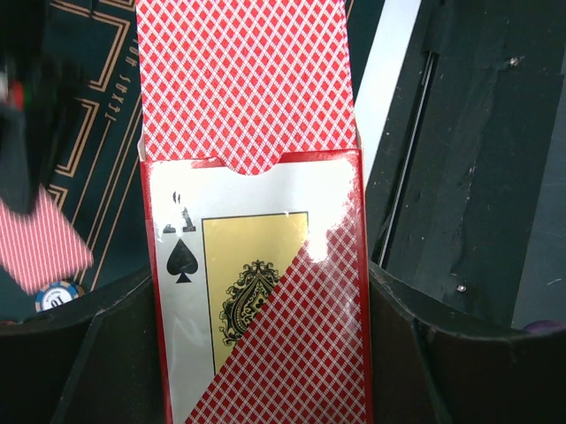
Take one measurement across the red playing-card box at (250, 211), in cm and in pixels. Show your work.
Physical span ≈ 6.3 cm
Edges: (147, 215), (362, 207)
Apparent span = √((362 − 147)² + (215 − 207)²) = 215 px
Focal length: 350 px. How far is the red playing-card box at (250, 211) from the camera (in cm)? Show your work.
Depth = focal length × physical span ÷ apparent span = 350 × 6.3 ÷ 215 = 10.3 cm
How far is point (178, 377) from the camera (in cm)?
10.1
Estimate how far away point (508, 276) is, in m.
0.34
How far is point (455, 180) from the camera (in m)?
0.35
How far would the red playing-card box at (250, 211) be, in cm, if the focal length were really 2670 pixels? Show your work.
Depth = focal length × physical span ÷ apparent span = 2670 × 6.3 ÷ 215 = 78.2 cm
